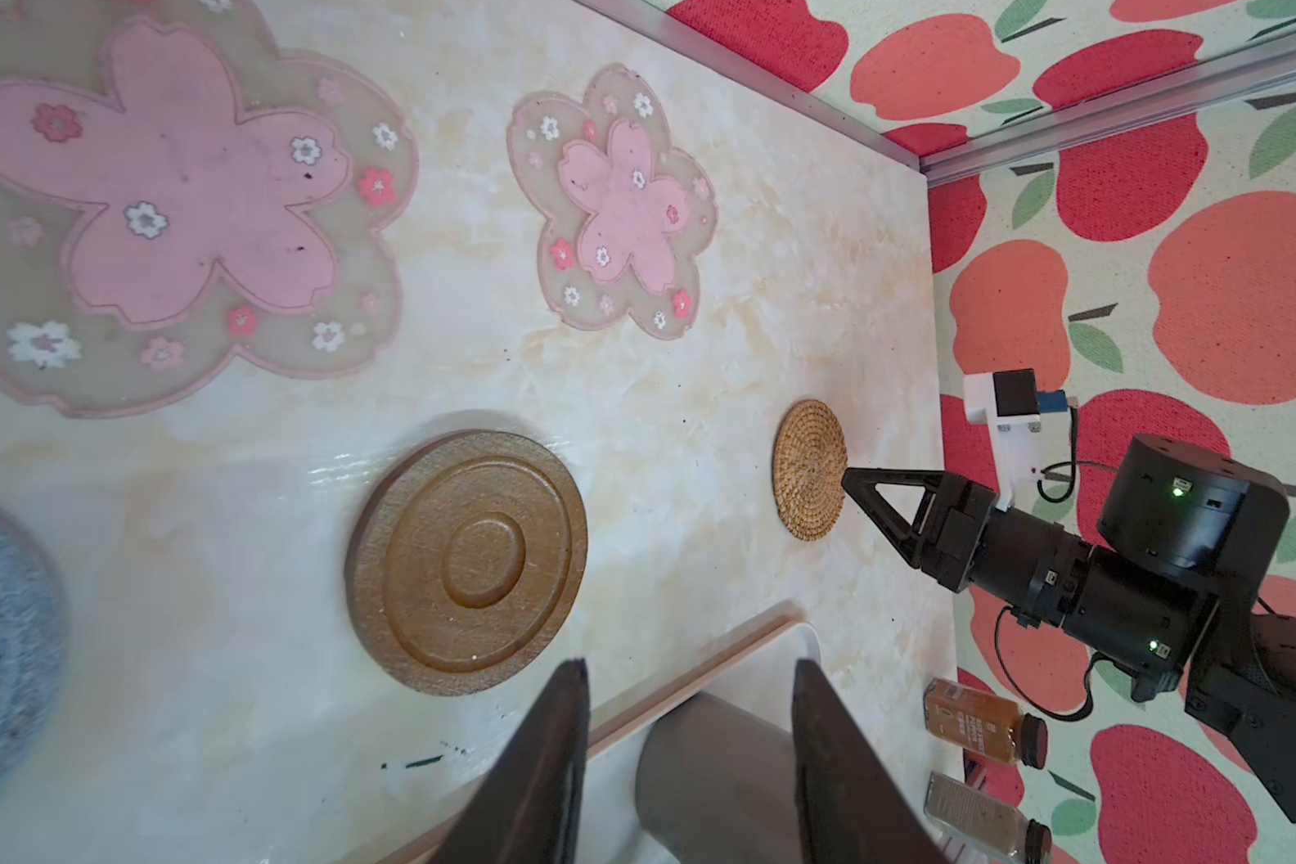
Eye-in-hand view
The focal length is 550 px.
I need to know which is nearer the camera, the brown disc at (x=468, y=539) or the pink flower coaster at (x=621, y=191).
The brown disc.
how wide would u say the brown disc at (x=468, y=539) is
Approx. 110 millimeters.
